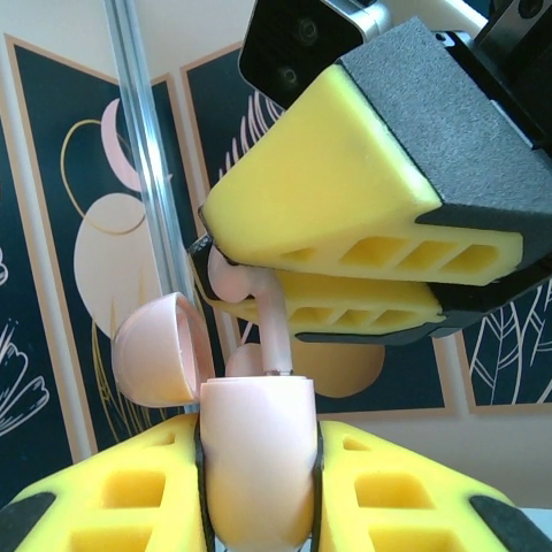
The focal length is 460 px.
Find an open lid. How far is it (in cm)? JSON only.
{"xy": [156, 351], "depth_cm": 9.0}
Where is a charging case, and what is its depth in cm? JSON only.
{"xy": [255, 426], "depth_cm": 7.3}
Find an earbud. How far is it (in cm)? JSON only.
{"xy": [273, 328], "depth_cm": 9.3}
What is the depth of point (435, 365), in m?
0.662
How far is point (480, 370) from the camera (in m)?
0.637
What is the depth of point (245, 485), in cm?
7.1
